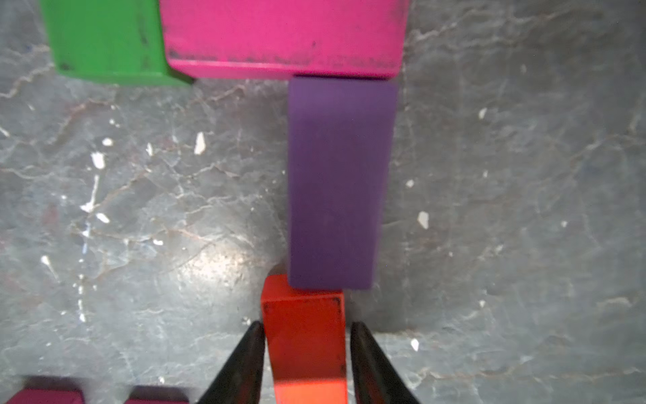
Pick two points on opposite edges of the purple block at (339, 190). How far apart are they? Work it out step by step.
Physical size ≈ 6.0 cm
Endpoints: (336, 290), (343, 78)
Size in pixels = √((343 - 336)² + (290 - 78)²) = 212 px
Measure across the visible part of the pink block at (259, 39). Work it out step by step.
Physical size ≈ 5.9 cm
Endpoints: (164, 39), (404, 39)
Size in pixels = 404 - 164 = 240 px
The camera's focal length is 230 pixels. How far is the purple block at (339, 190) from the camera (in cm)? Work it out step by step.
Distance from the camera = focal length · physical size / size in pixels = 230 · 6.0 / 212 = 6.5 cm
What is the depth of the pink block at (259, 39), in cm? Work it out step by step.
Distance from the camera = focal length · physical size / size in pixels = 230 · 5.9 / 240 = 5.7 cm
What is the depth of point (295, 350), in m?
0.084
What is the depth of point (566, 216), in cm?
8.6
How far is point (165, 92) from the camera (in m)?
0.073
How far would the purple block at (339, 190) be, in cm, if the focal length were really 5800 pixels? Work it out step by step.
Distance from the camera = focal length · physical size / size in pixels = 5800 · 6.0 / 212 = 164.2 cm
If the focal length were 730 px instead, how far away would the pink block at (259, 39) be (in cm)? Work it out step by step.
Distance from the camera = focal length · physical size / size in pixels = 730 · 5.9 / 240 = 17.9 cm
